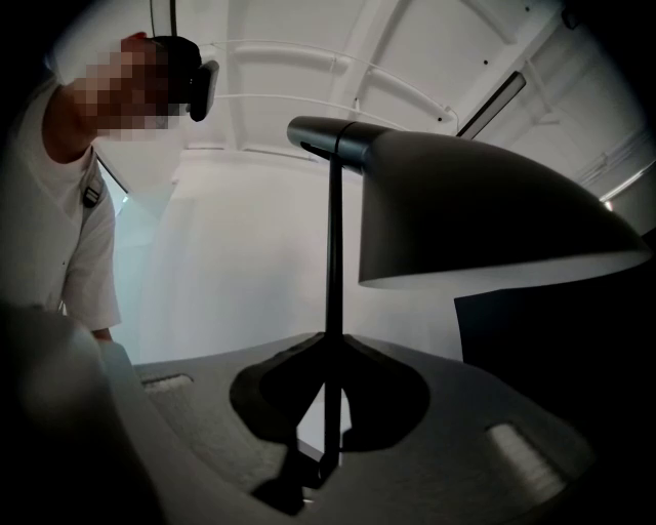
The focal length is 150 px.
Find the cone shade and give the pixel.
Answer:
(483, 220)

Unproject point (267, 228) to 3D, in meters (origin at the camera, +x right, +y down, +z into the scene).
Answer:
(-0.705, -0.352, 1.676)

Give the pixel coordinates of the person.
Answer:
(73, 214)

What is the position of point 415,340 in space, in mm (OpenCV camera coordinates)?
(1009, 957, 1553)

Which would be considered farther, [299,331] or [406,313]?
[406,313]

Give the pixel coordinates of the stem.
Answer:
(332, 268)

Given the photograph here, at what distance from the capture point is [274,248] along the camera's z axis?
5.276 feet

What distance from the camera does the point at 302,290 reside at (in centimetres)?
151.2

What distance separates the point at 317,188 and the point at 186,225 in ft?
5.745

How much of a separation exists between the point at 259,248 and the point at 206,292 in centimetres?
69.6

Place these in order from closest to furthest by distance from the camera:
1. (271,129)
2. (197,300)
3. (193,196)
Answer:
(197,300) < (193,196) < (271,129)

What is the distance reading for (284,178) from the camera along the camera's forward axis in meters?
2.028

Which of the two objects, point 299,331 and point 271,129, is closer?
point 299,331

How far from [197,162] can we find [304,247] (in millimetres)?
2240

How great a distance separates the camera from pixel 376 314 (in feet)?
5.184

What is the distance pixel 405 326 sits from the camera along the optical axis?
1593 millimetres

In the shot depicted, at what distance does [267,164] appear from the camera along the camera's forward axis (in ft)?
6.755

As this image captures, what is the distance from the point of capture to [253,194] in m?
1.797

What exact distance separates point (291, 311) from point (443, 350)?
6.476 ft

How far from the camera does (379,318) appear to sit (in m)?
1.570
